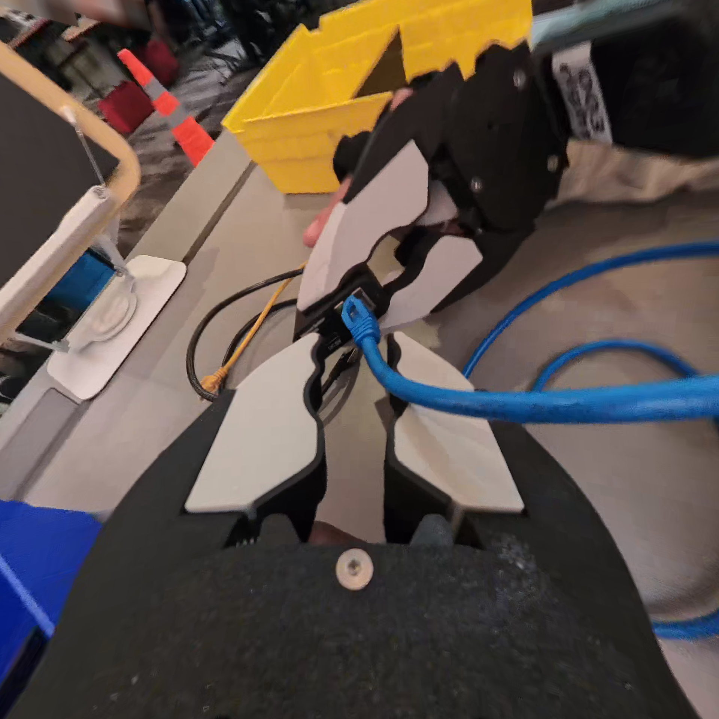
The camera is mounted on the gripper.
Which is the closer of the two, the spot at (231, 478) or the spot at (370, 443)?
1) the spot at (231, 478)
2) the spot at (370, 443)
1)
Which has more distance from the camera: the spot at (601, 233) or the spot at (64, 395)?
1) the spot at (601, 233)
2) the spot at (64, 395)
2)
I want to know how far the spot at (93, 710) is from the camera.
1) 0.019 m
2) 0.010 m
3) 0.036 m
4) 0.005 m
3)
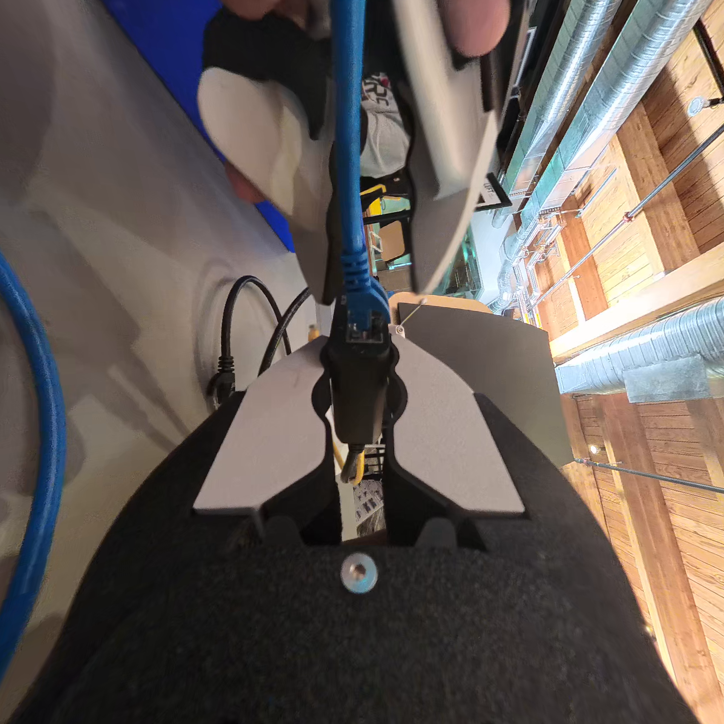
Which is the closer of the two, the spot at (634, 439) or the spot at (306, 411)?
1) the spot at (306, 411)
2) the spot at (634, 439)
1)
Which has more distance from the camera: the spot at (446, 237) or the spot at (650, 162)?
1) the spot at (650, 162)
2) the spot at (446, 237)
1)
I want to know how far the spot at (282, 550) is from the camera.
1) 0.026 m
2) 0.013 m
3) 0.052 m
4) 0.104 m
3)
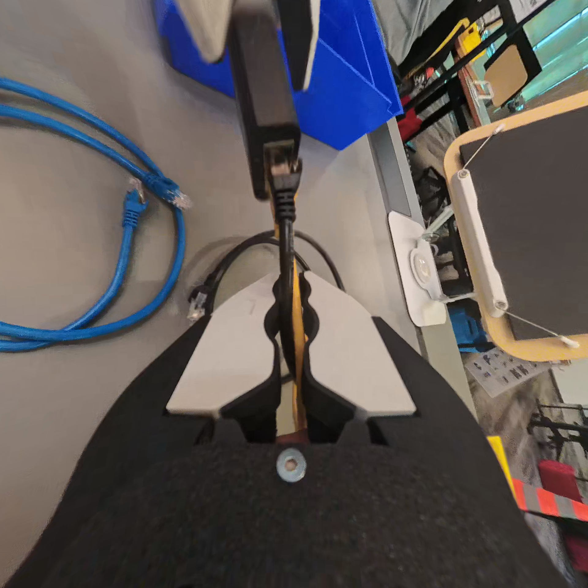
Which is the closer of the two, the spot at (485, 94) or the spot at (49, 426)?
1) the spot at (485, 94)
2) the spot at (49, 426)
2)
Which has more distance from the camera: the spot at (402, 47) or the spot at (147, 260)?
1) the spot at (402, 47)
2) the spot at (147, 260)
1)
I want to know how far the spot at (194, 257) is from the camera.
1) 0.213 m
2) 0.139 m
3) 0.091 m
1)
